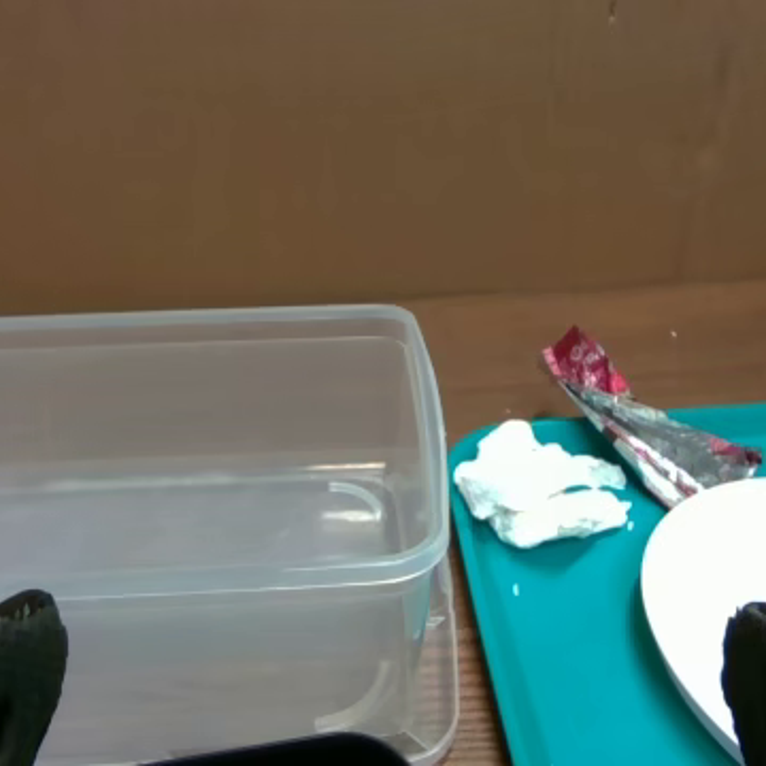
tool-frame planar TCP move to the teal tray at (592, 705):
76 mm to the right, then 158 mm down
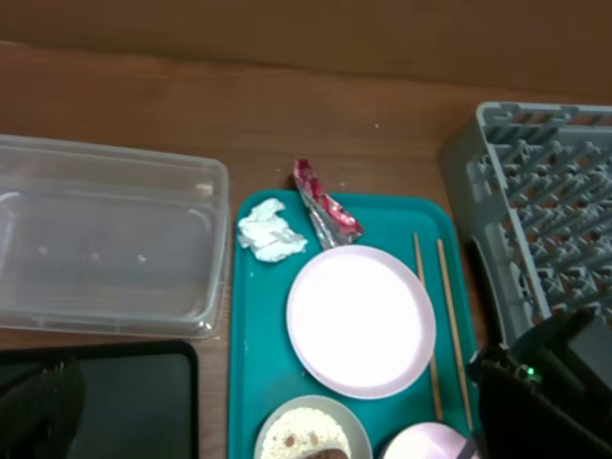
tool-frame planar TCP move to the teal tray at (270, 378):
16 mm to the left, then 293 mm down
